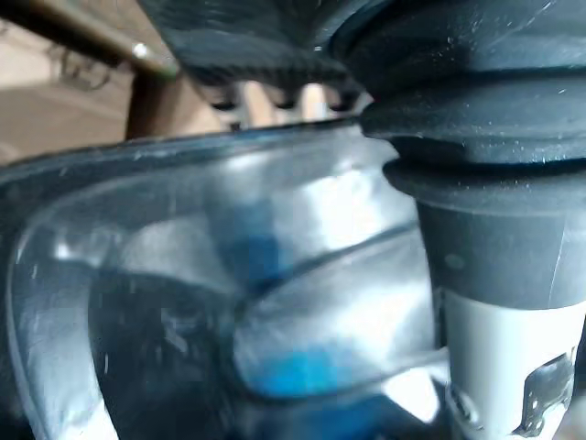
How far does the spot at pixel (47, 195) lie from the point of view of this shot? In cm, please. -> Maybe 12.5 cm.
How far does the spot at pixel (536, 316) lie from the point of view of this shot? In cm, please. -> Maybe 8.1 cm.
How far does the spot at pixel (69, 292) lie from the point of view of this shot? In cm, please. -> Maybe 14.9 cm.
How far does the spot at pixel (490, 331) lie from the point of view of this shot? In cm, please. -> Maybe 9.0 cm.
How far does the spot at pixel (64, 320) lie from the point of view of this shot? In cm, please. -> Maybe 14.9 cm.
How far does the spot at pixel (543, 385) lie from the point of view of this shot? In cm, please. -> Maybe 9.3 cm.
